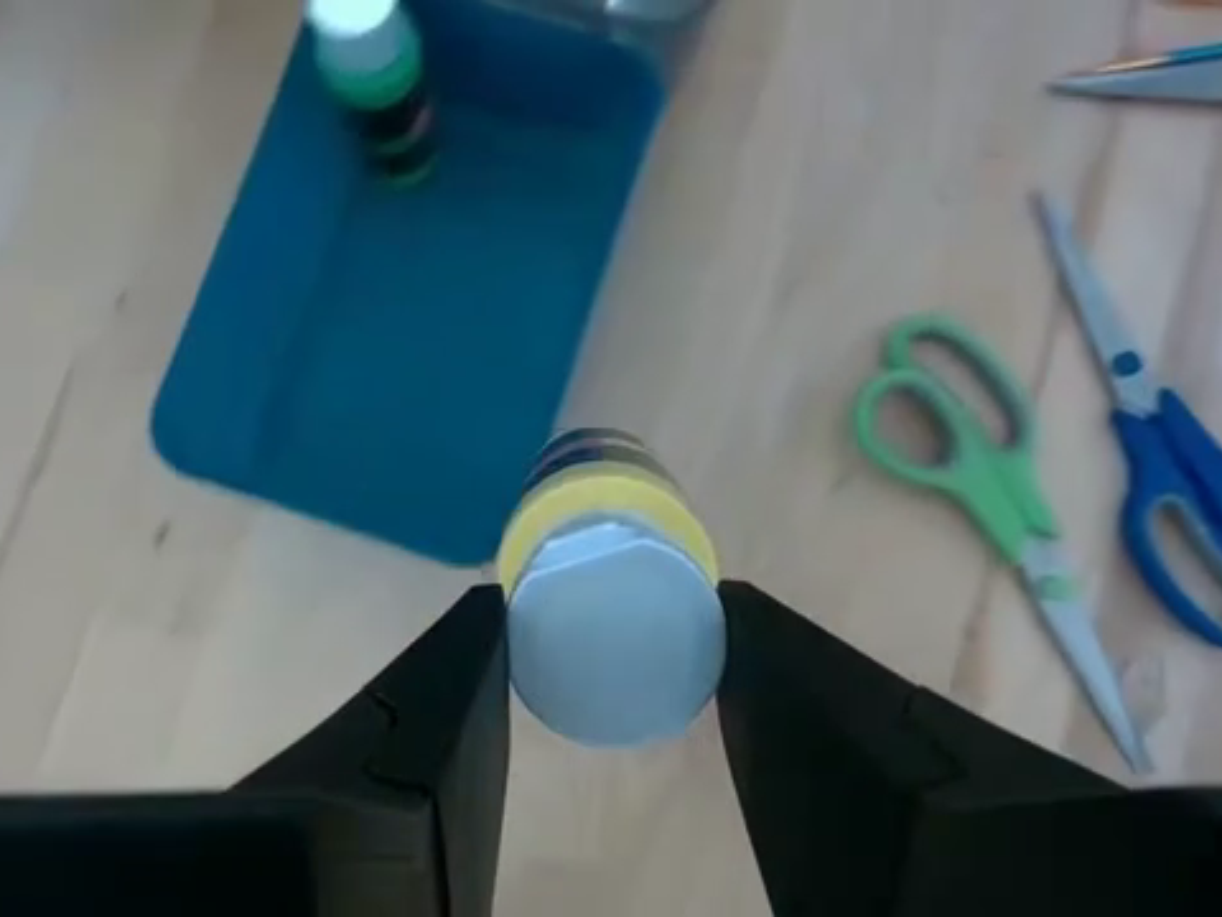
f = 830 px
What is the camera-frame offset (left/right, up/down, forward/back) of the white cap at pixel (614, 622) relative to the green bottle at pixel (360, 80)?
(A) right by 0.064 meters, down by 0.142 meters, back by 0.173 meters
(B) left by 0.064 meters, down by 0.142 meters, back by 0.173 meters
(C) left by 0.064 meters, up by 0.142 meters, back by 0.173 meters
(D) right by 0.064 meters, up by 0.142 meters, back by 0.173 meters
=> A
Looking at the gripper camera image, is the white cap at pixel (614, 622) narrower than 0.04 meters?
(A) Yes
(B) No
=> A
